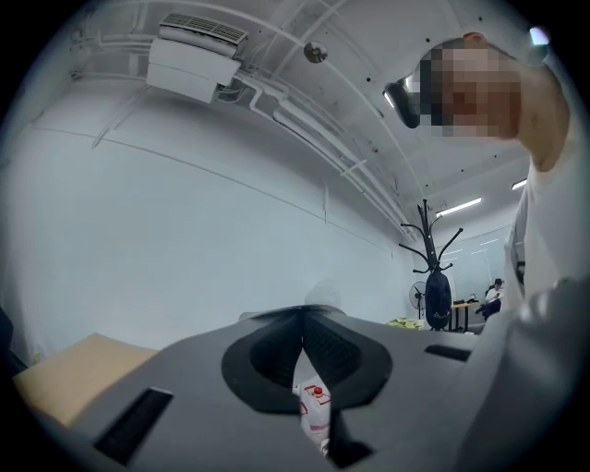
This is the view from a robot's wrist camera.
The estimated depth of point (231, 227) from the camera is 107.6 centimetres.
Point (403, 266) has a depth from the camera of 346.6 centimetres.
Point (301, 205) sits 161.4 centimetres from the camera.
